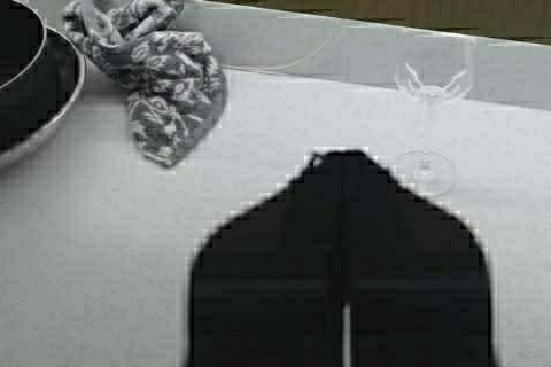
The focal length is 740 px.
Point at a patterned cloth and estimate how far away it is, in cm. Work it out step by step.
Position in the image: (169, 71)
Edges: (114, 4), (201, 137)
Size in pixels = √((201 − 114)² + (137 − 4)²) = 159 px
Actual size ≈ 17.5 cm
Distance from the camera = focal length × actual size ÷ size in pixels = 740 × 17.5 ÷ 159 = 81.4 cm
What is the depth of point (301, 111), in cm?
85.9
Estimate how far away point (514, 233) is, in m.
0.74
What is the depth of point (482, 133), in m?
0.84
